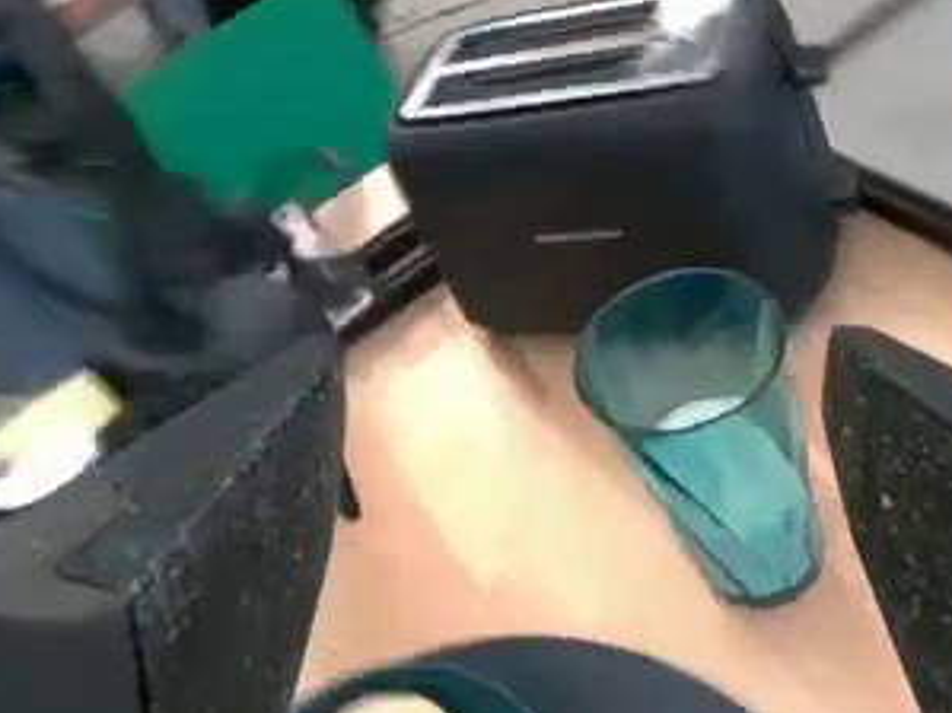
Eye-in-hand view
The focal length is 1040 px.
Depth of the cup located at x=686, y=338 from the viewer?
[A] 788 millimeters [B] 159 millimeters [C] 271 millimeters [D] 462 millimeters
[D] 462 millimeters
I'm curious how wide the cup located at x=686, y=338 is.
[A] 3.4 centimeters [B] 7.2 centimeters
[B] 7.2 centimeters
